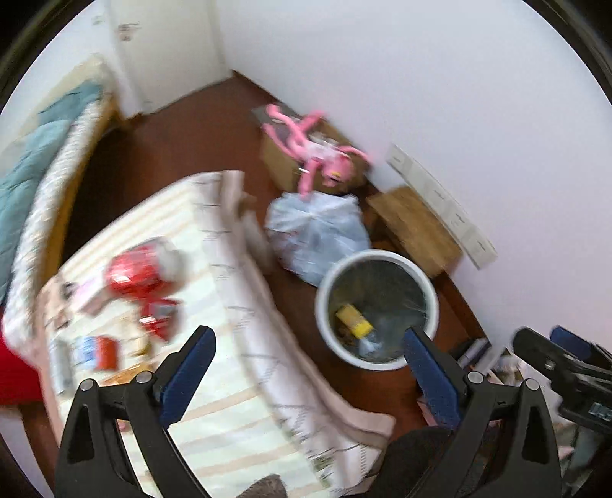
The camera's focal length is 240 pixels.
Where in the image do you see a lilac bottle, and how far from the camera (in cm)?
Not found
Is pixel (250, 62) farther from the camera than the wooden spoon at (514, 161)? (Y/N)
Wooden spoon not found
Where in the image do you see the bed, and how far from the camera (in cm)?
(214, 307), 28.0 centimetres
